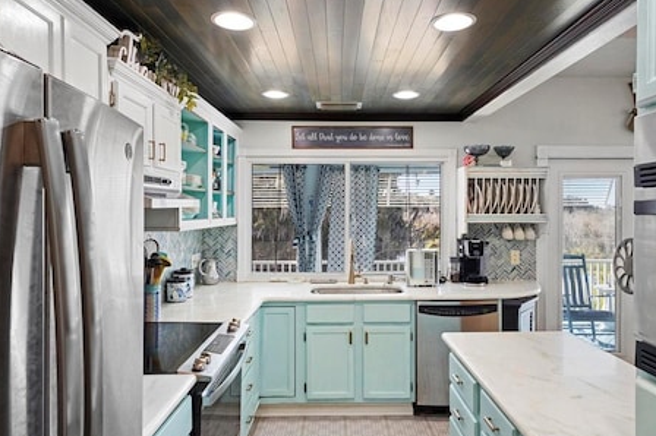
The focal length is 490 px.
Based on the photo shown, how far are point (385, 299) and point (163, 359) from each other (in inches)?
79.2

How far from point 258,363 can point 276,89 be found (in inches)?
80.2

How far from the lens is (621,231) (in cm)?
440

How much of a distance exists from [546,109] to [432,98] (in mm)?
1286

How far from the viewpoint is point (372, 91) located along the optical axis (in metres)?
3.70

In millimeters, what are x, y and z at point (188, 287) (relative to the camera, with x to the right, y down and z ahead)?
(-1020, 510, 3614)

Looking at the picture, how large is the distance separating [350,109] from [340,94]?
0.47 meters

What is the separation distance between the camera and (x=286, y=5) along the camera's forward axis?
2.17 m

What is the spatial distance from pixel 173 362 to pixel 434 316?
223cm

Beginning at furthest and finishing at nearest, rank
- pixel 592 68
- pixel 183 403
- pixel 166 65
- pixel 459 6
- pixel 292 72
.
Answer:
1. pixel 592 68
2. pixel 292 72
3. pixel 166 65
4. pixel 459 6
5. pixel 183 403

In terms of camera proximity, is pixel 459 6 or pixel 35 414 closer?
pixel 35 414

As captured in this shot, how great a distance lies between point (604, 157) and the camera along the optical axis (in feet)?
14.5

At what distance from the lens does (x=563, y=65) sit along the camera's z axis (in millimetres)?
2759

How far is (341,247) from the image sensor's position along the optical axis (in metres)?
4.68

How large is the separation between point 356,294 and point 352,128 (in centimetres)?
154

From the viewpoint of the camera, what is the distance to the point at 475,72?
319 cm

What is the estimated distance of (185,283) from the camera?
358 cm

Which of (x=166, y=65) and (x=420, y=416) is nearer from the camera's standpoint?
(x=166, y=65)

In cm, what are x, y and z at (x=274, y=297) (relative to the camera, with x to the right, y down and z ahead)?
(-41, 61, 375)

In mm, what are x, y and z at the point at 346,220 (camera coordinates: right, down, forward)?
(176, 23, 4639)

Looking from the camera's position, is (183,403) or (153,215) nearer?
(183,403)

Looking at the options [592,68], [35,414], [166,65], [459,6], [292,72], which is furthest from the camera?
[592,68]

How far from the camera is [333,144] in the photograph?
4532 millimetres
